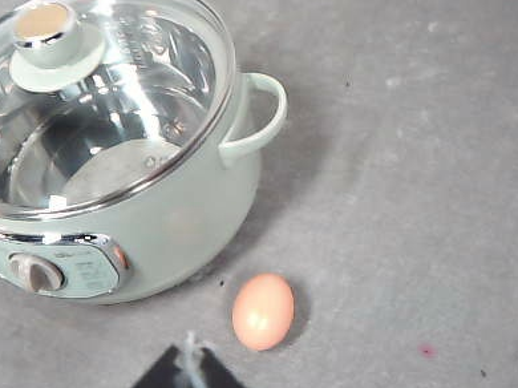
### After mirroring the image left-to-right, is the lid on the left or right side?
right

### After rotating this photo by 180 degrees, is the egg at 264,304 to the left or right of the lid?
left

